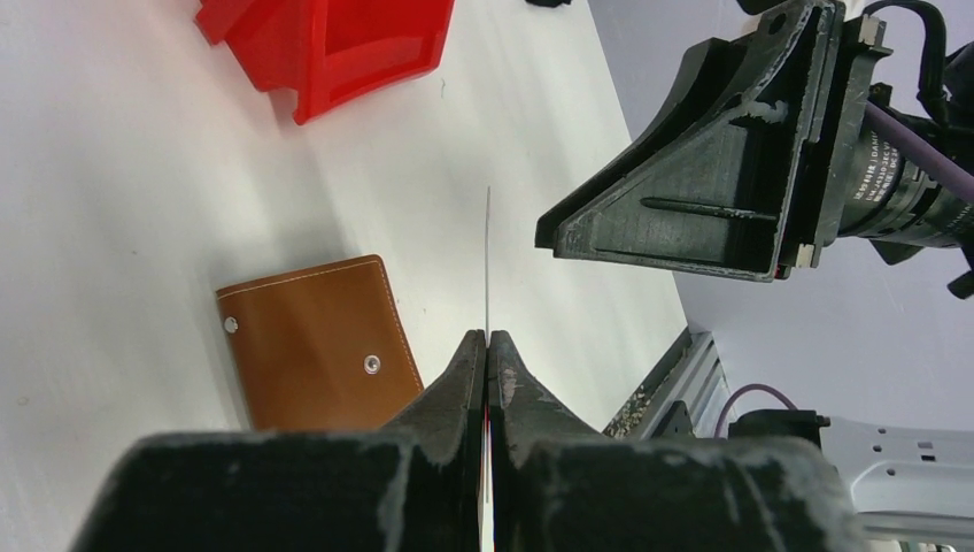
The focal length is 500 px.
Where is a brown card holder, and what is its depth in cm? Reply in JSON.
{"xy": [326, 367], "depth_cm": 22.4}
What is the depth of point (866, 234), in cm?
22.2
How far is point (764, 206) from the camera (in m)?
0.186
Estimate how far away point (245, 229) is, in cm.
22.6
